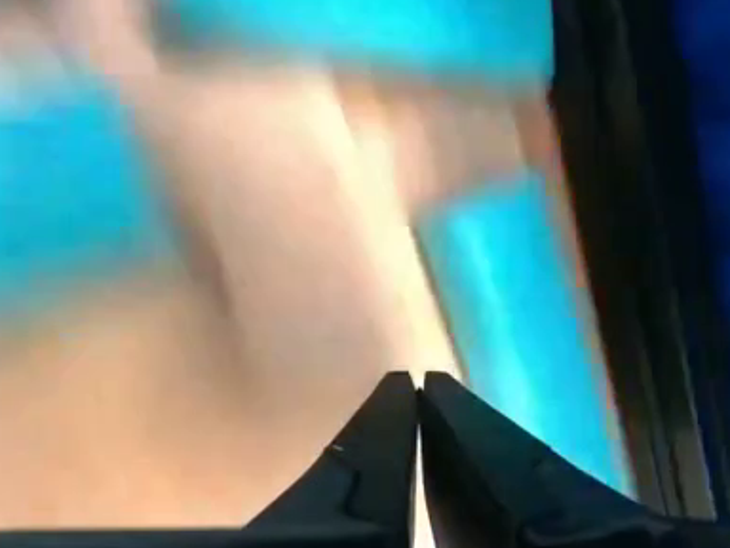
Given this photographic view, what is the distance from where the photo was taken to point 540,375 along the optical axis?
0.139 metres

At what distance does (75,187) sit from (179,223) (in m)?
0.017

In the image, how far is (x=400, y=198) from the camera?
0.416ft

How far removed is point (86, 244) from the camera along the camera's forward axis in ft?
0.316

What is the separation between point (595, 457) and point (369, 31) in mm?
107

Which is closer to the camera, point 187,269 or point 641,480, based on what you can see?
point 187,269

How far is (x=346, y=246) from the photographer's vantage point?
0.397 ft

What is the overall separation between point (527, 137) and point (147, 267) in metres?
0.088

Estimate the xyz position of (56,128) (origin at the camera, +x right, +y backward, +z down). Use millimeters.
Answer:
(-47, -94, -22)

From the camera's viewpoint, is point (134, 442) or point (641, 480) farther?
point (641, 480)

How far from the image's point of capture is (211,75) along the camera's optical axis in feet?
0.353

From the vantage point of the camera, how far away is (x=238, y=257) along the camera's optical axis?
0.361 ft

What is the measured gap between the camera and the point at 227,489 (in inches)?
4.17

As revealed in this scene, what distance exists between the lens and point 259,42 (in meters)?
0.111

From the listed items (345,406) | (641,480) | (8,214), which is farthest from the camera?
(641,480)

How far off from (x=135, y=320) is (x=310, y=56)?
5.7 centimetres

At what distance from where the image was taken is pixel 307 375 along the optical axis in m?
0.115

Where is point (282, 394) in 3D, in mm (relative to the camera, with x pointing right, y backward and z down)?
(-15, -113, 22)

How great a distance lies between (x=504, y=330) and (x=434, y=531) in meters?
0.056

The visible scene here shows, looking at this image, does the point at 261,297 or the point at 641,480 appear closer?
the point at 261,297

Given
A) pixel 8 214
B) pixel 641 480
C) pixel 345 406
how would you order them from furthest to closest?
1. pixel 641 480
2. pixel 345 406
3. pixel 8 214

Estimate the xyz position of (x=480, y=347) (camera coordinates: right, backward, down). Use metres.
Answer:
(0.025, -0.133, 0.016)
